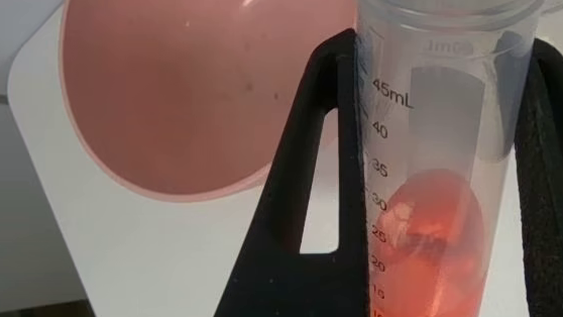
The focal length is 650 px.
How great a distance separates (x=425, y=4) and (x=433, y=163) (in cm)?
3.2

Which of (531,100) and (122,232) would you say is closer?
(531,100)

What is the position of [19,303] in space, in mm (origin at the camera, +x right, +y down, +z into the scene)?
(-316, 173, 884)

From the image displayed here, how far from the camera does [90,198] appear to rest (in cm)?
39.3

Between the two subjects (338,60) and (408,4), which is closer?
(408,4)

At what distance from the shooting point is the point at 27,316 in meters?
1.516

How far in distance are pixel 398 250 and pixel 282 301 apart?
5.9 cm

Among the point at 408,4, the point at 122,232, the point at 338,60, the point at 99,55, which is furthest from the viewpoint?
the point at 122,232

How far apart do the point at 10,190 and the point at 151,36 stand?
31.8 cm

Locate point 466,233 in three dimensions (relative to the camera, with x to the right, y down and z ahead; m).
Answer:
(0.037, 0.015, 0.128)

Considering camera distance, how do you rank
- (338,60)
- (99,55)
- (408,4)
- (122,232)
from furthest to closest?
(122,232) → (99,55) → (338,60) → (408,4)

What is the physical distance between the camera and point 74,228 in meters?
0.398

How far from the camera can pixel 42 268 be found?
0.807 meters

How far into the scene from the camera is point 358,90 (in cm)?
11.8

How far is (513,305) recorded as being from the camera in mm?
265

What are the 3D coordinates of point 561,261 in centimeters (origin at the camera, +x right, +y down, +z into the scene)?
(3.4, 1.3, 7.8)

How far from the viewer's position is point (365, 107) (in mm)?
117

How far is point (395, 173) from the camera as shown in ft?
0.393

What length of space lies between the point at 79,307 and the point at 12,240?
0.796 m

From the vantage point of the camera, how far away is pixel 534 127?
103 millimetres

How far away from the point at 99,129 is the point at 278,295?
0.231 meters
